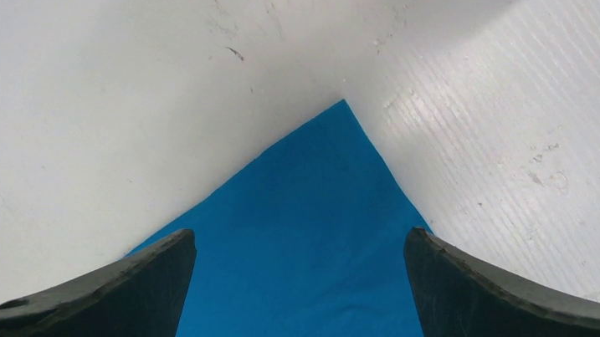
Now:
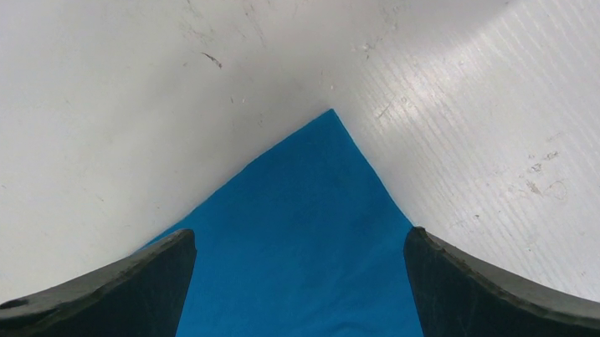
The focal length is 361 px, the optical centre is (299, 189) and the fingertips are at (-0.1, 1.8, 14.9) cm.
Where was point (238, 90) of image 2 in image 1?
[257, 81]
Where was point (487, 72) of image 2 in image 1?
[490, 67]
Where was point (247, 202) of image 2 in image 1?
[262, 186]
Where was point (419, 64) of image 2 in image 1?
[426, 59]
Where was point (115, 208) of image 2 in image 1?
[141, 189]
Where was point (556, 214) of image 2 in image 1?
[556, 204]
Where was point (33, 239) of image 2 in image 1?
[67, 216]
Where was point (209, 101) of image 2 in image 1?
[231, 91]
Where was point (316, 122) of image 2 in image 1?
[328, 111]
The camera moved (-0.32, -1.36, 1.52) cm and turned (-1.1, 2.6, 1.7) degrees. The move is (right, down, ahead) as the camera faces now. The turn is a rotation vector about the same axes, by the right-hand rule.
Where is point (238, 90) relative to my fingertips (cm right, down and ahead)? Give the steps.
In image 1: (257, 81)
Lens distortion: small
Without the rotation = (257, 81) rotated by (1.1, -2.6, -1.7) degrees = (237, 74)
Shift in y = 74 - 90 = -16 px
Pixels from centre = 74 - 189 = -115 px
Depth = (focal length * move down - pixels from centre * move ahead) / shift = (361 * (-1.36) - (-115) * 1.52) / (-16) = (-490.96 - (-174.8)) / (-16) = -316.16 / (-16) = 19.8 cm
Right of the camera = (x - centre x) * depth / focal length = (238 - 299) * 19.8 / 361 = -3.3 cm
Down from the camera = (y - centre y) * depth / focal length = (90 - 189) * 19.8 / 361 = -5.4 cm
Offset = (right, down, depth) - fingertips = (-3.3, -5.4, 19.8) - (-0.1, 1.8, 14.9) = (-3.2, -7.2, 4.9) cm
Between the fingers? no
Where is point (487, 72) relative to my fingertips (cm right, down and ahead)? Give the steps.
In image 1: (490, 67)
Lens distortion: small
Without the rotation = (490, 67) rotated by (1.1, -2.6, -1.7) degrees = (467, 57)
Shift in x = 467 - 487 = -20 px
Pixels from centre = 467 - 299 = 168 px
Depth = (focal length * move right - pixels from centre * move ahead) / shift = (361 * (-0.32) - 168 * 1.52) / (-20) = (-115.52 - 255.36) / (-20) = -370.88 / (-20) = 18.5 cm
Right of the camera = (x - centre x) * depth / focal length = (487 - 299) * 18.5 / 361 = 9.6 cm
Down from the camera = (y - centre y) * depth / focal length = (72 - 189) * 18.5 / 361 = -6.0 cm
Offset = (right, down, depth) - fingertips = (9.6, -6.0, 18.5) - (-0.1, 1.8, 14.9) = (9.7, -7.8, 3.6) cm
Between the fingers? no
